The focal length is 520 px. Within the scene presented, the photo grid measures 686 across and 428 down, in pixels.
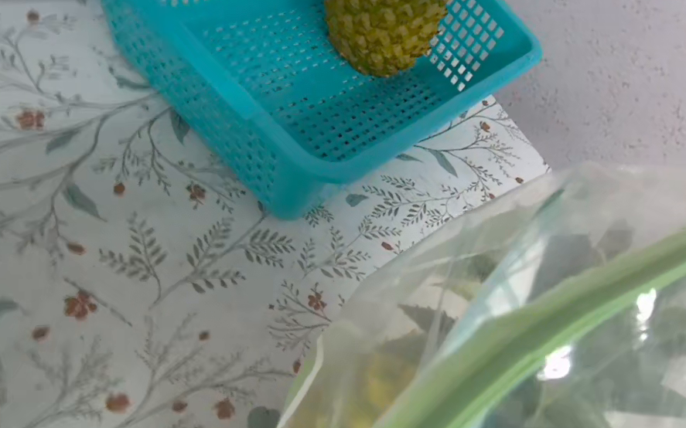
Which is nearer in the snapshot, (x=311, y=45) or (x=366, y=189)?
(x=366, y=189)

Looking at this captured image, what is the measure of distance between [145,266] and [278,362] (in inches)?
3.92

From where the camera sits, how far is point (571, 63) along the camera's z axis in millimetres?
617

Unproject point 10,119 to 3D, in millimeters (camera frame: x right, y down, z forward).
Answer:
(-204, -53, 396)

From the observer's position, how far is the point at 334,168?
1.099 feet

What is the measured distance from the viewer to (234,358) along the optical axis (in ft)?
1.131

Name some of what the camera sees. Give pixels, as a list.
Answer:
- green zip strip [557, 322]

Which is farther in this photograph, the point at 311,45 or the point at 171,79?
the point at 311,45

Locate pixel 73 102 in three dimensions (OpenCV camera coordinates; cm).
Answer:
(-17.6, -6.8, 41.7)

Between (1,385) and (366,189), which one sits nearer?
(1,385)

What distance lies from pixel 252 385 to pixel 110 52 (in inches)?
10.55

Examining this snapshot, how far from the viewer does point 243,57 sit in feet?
1.741

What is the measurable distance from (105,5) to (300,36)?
0.200m

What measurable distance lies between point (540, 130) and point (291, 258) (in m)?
0.431

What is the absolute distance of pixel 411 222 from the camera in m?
0.460

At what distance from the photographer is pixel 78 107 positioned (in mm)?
417

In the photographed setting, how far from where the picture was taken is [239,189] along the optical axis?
16.50 inches

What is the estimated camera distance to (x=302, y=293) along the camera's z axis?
383 mm
